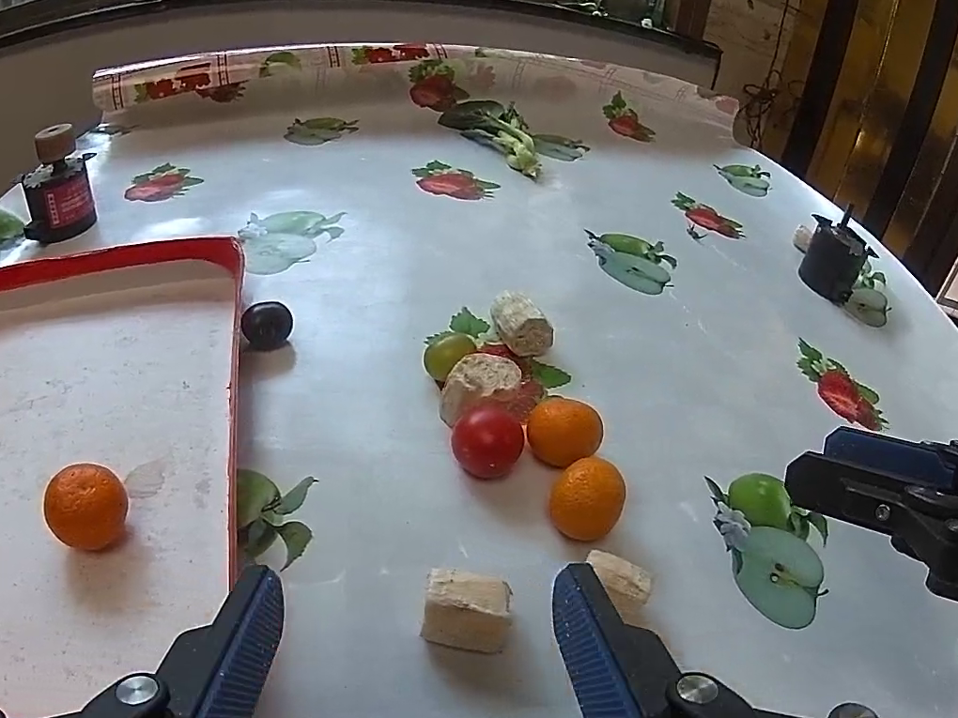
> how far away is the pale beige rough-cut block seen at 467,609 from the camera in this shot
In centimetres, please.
18.9 centimetres
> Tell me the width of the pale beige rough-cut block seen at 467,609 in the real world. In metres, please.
0.031 metres
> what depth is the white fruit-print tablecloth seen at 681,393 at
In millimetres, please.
316 millimetres
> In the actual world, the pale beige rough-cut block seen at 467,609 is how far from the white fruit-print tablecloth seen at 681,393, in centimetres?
20.5 centimetres
